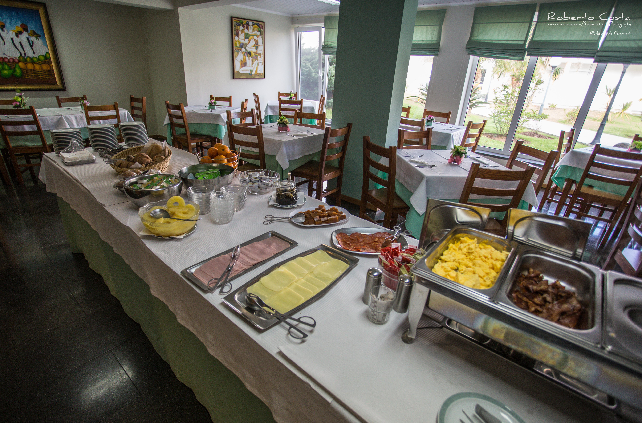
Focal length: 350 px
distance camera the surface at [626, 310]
Around 0.764m.

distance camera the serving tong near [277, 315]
Around 0.939m.

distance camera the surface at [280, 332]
Around 0.913m.

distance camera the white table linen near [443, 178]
Around 2.235m.

